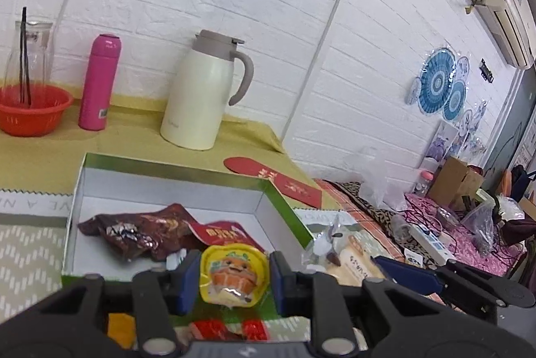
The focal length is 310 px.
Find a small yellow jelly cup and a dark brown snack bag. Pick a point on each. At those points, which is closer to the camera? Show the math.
Small yellow jelly cup: at (234, 275), depth ~ 14.6 cm
Dark brown snack bag: at (136, 232), depth ~ 32.7 cm
Compare the depths: 14.6 < 32.7
Closer to the camera: small yellow jelly cup
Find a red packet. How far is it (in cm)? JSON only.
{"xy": [222, 235], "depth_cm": 35.5}
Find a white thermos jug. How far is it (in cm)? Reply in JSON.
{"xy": [203, 94], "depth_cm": 61.2}
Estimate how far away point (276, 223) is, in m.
0.440
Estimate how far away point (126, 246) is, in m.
0.299
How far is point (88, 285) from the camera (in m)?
0.083
